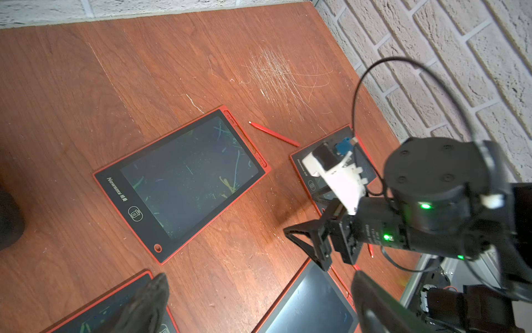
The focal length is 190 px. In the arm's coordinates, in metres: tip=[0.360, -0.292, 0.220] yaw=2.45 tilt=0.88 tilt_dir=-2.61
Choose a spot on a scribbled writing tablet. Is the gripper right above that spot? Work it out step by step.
Scribbled writing tablet: pixel (183, 178)
Going straight down, the gripper lands at: (210, 255)
Error right in the image ≈ -0.049 m
Error up in the image ≈ 0.103 m
Image right, in the arm's axes = (cos(yaw), sin(yaw)) = (cos(2.45), sin(2.45)) = (-0.770, 0.638)
Image up, in the arm's axes = (-sin(yaw), cos(yaw)) = (-0.638, -0.770)
Move = error right * image right + error up * image up = -0.049 * (-0.770, 0.638) + 0.103 * (-0.638, -0.770) = (-0.028, -0.111) m
New position = tip + move = (0.360, -0.292) + (-0.028, -0.111) = (0.332, -0.403) m
Length of the move = sqrt((-0.028)^2 + (-0.111)^2) = 0.114 m
Lined up (within 0.02 m)? 0.114 >= 0.02, so no
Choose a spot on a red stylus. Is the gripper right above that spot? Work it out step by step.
Red stylus: pixel (274, 133)
Going straight down, the gripper lands at: (210, 255)
Error right in the image ≈ 0.104 m
Error up in the image ≈ 0.204 m
Image right, in the arm's axes = (cos(yaw), sin(yaw)) = (cos(2.45), sin(2.45)) = (-0.770, 0.638)
Image up, in the arm's axes = (-sin(yaw), cos(yaw)) = (-0.638, -0.770)
Move = error right * image right + error up * image up = 0.104 * (-0.770, 0.638) + 0.204 * (-0.638, -0.770) = (-0.210, -0.091) m
New position = tip + move = (0.360, -0.292) + (-0.210, -0.091) = (0.150, -0.383) m
Length of the move = sqrt((-0.210)^2 + (-0.091)^2) = 0.229 m
Lined up (within 0.02 m)? 0.229 >= 0.02, so no
